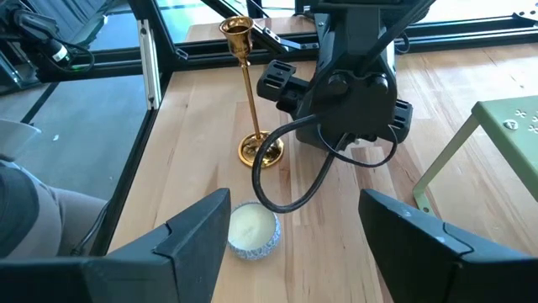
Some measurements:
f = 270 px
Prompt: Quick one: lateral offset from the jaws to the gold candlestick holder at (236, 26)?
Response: left: 4.7 centimetres

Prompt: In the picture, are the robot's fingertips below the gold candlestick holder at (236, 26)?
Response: yes

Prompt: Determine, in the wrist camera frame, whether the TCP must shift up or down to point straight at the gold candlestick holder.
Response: up

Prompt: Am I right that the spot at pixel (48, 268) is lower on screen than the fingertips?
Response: yes

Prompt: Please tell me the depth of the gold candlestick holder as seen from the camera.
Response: 25.6 centimetres

